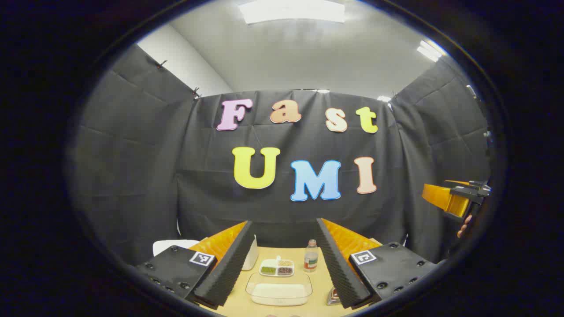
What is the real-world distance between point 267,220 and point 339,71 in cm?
279.0

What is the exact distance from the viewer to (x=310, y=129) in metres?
1.036

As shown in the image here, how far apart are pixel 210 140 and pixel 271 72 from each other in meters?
2.135

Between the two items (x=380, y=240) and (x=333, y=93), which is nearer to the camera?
(x=380, y=240)

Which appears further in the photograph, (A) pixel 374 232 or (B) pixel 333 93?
(B) pixel 333 93

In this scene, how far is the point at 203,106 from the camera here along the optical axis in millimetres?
1129

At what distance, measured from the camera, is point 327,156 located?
0.982m

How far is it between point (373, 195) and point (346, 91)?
2.597 m

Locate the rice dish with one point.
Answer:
[279, 289]

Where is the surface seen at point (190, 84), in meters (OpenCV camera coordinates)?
(-1.383, -1.294, 1.486)

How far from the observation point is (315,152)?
993mm

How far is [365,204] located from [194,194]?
1318mm

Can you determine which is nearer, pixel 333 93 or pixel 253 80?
pixel 333 93

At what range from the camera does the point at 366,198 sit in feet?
2.870

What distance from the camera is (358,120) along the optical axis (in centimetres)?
100.5

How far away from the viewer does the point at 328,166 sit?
37.99 inches

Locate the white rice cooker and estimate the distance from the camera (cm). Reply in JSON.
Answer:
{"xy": [251, 255], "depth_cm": 54.0}

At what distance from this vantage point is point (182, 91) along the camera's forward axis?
0.957m

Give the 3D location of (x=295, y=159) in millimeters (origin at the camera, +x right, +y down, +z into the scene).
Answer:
(99, -9, 995)
